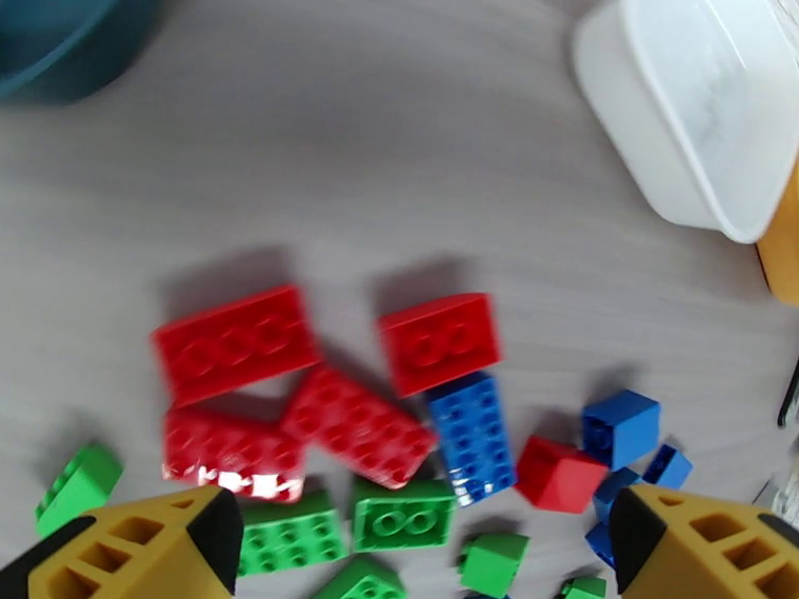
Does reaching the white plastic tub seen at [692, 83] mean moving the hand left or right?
Right, no doubt.
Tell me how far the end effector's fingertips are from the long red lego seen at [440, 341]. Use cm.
10.2 cm, roughly.
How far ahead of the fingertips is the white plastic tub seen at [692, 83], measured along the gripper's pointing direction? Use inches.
Around 9.3 in to go.
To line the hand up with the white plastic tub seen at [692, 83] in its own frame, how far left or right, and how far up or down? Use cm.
Move the gripper 20.8 cm to the right and 12.3 cm up.
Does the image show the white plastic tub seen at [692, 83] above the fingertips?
Yes.
